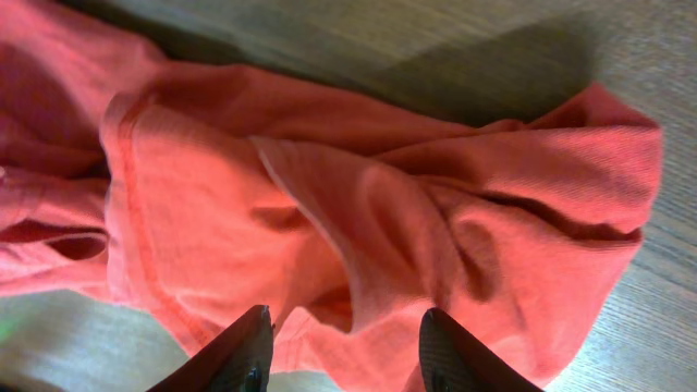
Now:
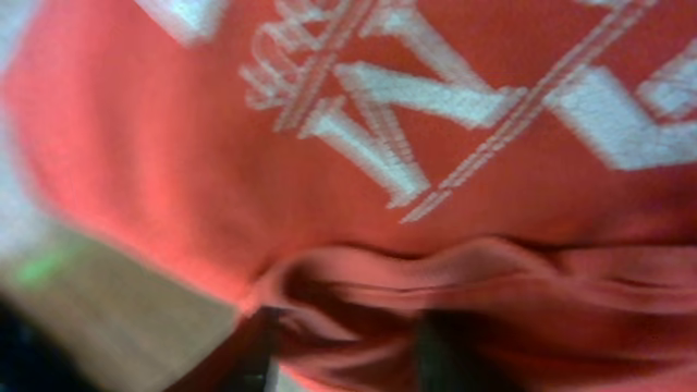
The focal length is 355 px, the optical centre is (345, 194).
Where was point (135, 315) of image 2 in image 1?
[37, 340]
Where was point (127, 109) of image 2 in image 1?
out of view
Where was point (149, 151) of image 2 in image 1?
out of view
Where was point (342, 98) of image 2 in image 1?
out of view
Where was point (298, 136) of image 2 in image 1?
out of view
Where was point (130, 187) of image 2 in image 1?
out of view
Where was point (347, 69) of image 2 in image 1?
out of view
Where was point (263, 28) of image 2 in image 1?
out of view
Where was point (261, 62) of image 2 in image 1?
out of view
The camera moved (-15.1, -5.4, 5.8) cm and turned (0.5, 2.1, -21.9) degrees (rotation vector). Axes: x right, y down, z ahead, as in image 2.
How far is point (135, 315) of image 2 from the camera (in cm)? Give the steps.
In image 1: (37, 340)
Lens distortion: small
Corrected for the turn = (37, 340) rotated by (-0.5, -2.1, 21.9) degrees = (-22, 216)
Shift in x = -22 − 135 = -157 px
Pixels from centre = -22 − 345 = -367 px
Depth = (focal length × move right − pixels from centre × move ahead) / shift = (355 × (-15.1) − (-367) × 5.8) / (-157) = (-5360.5 − (-2128.6)) / (-157) = -3231.9 / (-157) = 20.6 cm
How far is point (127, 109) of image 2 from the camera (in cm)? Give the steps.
In image 1: out of view, so can't triangulate
Estimated depth ≈ 13.4 cm
